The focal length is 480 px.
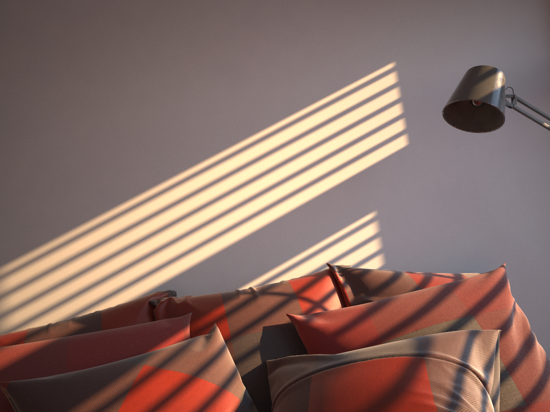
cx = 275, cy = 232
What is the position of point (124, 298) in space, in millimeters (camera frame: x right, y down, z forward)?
(-594, 261, 1880)

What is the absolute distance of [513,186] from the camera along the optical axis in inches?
83.7

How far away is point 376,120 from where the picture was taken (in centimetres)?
207

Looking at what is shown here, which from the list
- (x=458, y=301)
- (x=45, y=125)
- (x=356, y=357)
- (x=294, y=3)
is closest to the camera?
(x=356, y=357)

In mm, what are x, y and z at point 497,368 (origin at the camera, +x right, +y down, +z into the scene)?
(572, 352, 1224)

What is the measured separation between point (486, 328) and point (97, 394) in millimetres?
1054

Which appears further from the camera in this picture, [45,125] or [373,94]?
[373,94]

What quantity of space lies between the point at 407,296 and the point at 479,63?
50.1 inches

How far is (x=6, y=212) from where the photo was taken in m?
1.85

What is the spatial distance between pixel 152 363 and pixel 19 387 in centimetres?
31

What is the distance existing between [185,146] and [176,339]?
0.83m

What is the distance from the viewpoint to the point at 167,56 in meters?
1.97

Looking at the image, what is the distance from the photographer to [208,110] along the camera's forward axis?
1.98 metres

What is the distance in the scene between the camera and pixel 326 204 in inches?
79.2

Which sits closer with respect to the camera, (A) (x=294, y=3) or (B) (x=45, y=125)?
(B) (x=45, y=125)

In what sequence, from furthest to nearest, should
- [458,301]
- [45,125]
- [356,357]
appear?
[45,125]
[458,301]
[356,357]

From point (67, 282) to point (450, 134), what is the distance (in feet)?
5.67

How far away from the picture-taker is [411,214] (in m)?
2.06

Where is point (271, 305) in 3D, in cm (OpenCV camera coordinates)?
(-1, 25, 162)

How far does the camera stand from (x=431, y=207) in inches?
81.6

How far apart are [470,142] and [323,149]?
67 cm

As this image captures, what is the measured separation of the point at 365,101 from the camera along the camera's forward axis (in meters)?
2.07

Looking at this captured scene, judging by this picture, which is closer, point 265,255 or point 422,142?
point 265,255
